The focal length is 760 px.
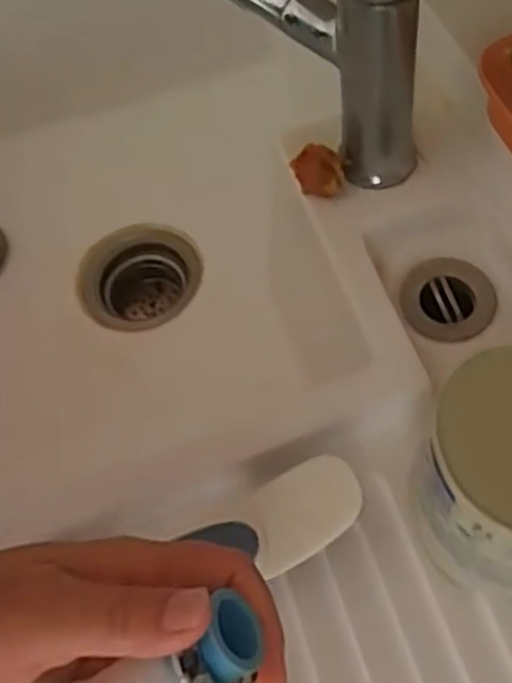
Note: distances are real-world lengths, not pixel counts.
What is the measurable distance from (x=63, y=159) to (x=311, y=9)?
49.4cm

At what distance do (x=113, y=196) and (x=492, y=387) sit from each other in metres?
0.645

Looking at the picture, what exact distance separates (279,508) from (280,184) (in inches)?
23.70

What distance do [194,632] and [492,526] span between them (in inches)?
5.26

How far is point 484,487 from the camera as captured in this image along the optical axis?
326 mm

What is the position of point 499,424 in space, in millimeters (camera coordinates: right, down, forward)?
(107, 35, 335)

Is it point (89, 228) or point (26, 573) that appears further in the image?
point (89, 228)

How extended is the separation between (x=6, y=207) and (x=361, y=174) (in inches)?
20.28

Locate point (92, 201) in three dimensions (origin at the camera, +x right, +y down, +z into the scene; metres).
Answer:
(-0.188, -0.166, 0.892)

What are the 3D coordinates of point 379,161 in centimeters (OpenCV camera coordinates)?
(8.2, -11.9, 48.9)

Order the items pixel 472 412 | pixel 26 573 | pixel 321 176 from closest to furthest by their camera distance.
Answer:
pixel 26 573
pixel 472 412
pixel 321 176

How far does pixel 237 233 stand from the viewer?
94.7 centimetres

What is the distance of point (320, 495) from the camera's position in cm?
37.8

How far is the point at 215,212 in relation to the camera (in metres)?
0.931

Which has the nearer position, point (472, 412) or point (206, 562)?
point (206, 562)

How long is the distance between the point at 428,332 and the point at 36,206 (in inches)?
21.87

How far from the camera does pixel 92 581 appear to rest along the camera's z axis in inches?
10.92

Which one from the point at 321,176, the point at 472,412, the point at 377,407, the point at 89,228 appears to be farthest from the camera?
the point at 89,228

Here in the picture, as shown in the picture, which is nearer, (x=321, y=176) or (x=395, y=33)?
(x=395, y=33)

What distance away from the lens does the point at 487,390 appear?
13.47 inches

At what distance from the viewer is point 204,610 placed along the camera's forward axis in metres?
0.265

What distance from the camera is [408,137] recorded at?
1.524 ft

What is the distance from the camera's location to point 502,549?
0.332m
